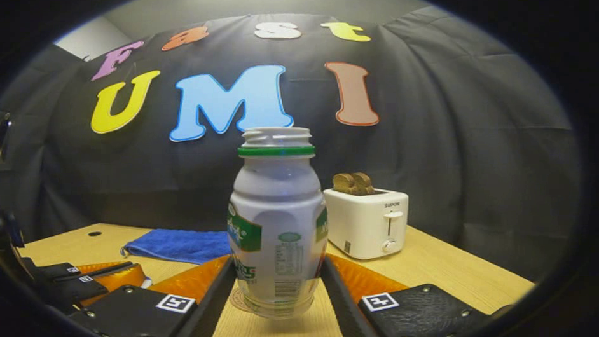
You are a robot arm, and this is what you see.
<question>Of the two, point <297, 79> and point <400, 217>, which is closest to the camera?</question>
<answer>point <400, 217></answer>
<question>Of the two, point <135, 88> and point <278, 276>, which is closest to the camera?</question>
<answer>point <278, 276></answer>
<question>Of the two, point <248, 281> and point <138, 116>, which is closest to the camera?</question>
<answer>point <248, 281></answer>
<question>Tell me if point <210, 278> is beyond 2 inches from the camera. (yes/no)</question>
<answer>yes</answer>
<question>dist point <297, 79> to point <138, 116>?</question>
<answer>21.0 inches</answer>
